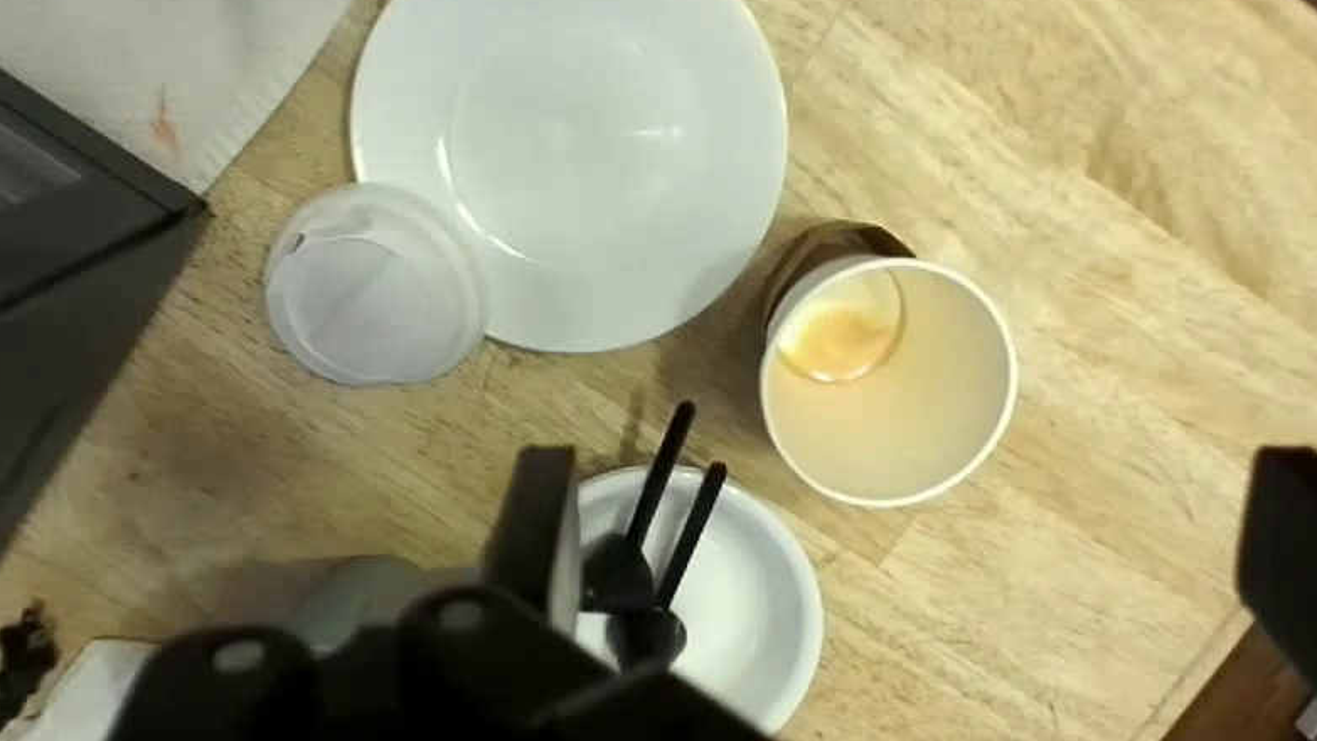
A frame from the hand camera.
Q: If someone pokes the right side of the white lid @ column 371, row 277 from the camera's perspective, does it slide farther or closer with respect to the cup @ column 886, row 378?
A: Farther
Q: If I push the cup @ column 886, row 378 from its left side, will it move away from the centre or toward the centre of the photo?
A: Away from the centre
